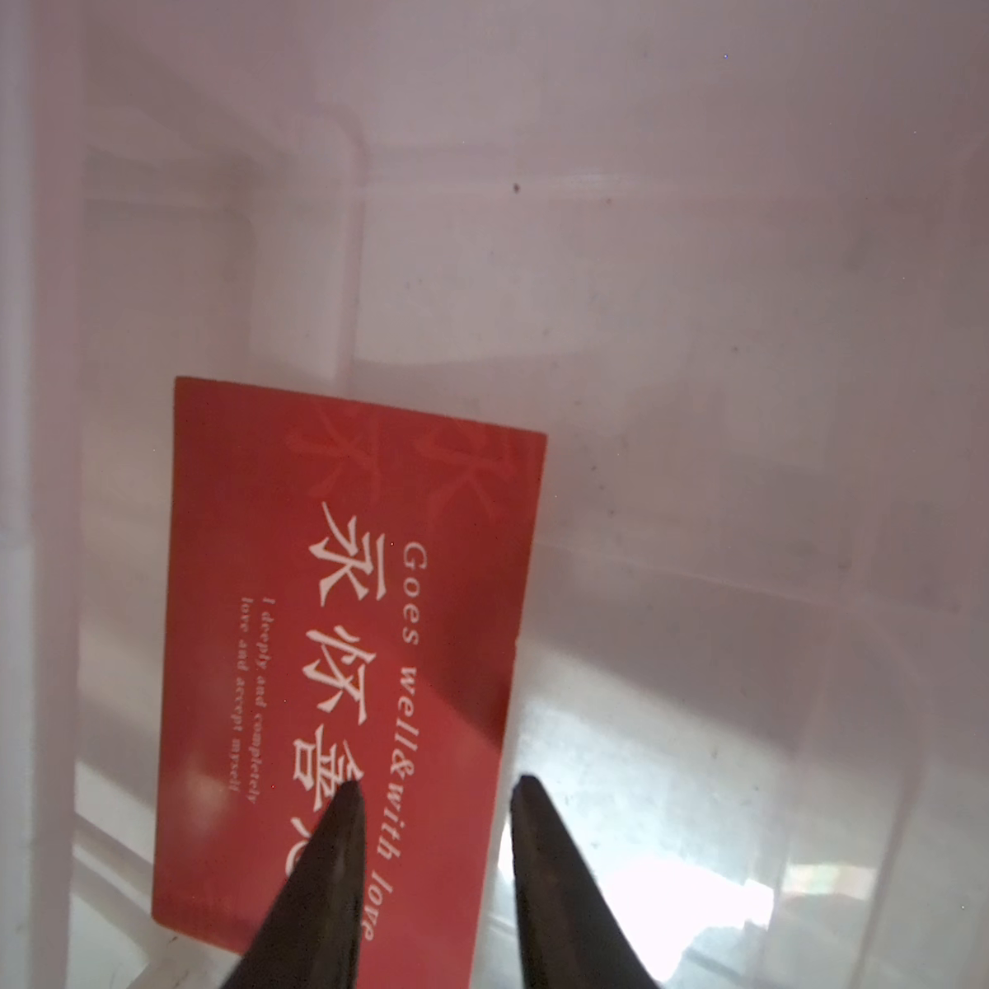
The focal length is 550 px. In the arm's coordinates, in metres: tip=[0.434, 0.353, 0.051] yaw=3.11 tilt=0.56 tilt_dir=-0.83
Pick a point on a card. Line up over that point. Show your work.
Card: pixel (350, 513)
Where the gripper would land: (493, 740)
Error right in the picture ≈ -0.030 m
Error up in the picture ≈ 0.044 m
Picture right, in the arm's axes = (cos(yaw), sin(yaw)) = (cos(3.11), sin(3.11)) = (-1.000, 0.032)
Picture up, in the arm's axes = (-sin(yaw), cos(yaw)) = (-0.032, -1.000)
Move = error right × picture right + error up × picture up = -0.030 × (-1.000, 0.032) + 0.044 × (-0.032, -1.000) = (0.029, -0.045) m
Target = tip + move = (0.434, 0.353) + (0.029, -0.045) = (0.463, 0.308) m
Distance to move = √(0.029² + (-0.045)²) = 0.054 m
Lined up before moving (within 0.02 m)? 0.054 ≥ 0.02, so no
